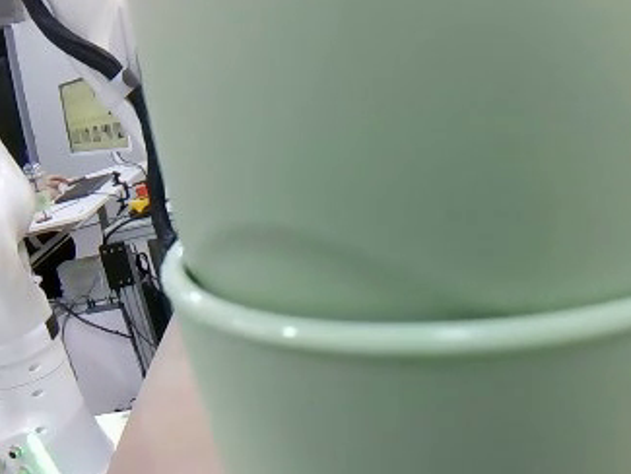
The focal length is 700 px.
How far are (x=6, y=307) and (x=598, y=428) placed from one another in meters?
0.806

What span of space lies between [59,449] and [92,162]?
11.749ft

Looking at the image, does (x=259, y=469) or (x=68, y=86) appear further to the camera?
(x=68, y=86)

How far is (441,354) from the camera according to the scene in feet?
0.215

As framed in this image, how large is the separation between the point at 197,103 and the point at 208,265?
19mm

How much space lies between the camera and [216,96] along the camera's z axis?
70mm

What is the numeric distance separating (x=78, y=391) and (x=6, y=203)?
0.260 metres

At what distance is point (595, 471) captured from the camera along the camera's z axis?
6.9 centimetres

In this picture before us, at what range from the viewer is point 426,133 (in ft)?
0.204

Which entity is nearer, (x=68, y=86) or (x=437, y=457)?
(x=437, y=457)

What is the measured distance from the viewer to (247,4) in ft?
0.210

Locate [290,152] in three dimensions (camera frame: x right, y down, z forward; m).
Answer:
(-0.003, -0.008, 0.068)

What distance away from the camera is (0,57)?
21.721 feet

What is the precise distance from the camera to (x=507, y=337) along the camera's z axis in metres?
0.065

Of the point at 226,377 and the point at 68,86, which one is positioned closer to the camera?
the point at 226,377

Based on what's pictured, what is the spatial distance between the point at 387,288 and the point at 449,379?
0.43 inches

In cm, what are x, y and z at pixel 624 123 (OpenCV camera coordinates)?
(2.9, -1.1, 6.1)

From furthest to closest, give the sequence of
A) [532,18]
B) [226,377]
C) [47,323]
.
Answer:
[47,323] → [226,377] → [532,18]

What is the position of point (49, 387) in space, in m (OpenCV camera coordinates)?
(-0.337, 0.180, 0.816)

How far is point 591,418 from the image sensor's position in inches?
2.63

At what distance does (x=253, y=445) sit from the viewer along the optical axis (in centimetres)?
8.3

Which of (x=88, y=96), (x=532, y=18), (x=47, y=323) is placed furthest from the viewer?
(x=88, y=96)
